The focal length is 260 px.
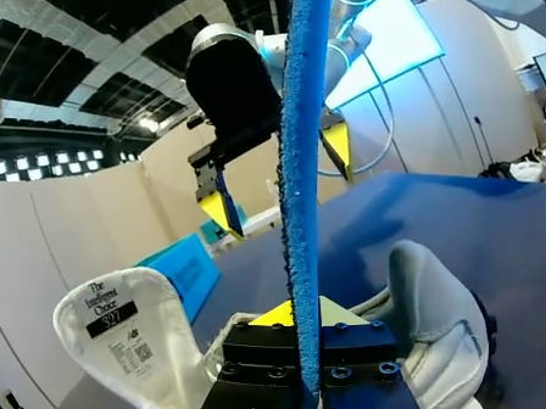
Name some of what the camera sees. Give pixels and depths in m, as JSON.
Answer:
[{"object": "shoe", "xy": [429, 321], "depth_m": 0.083}, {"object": "insole", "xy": [299, 145], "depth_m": 0.051}]

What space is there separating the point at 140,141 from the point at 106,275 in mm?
7772

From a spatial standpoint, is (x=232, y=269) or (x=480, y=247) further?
(x=232, y=269)

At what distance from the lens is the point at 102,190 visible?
2220 mm

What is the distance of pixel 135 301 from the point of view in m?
0.14

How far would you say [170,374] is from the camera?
0.13 metres

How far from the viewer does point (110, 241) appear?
211.8 cm

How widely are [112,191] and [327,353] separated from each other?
2831 mm

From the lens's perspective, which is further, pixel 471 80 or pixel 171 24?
pixel 171 24

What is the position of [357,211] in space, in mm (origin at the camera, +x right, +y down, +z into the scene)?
(219, 18, 645)

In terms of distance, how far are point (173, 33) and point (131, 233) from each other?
408.4 centimetres

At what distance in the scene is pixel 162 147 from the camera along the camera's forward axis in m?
2.59

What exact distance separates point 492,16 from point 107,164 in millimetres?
7507

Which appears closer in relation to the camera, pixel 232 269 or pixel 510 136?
pixel 232 269

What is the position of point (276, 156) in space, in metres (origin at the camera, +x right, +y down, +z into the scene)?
(0.023, -0.438, 2.330)

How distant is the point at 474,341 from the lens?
73 millimetres

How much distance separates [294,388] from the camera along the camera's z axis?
0.06m

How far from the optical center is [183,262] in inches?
21.83
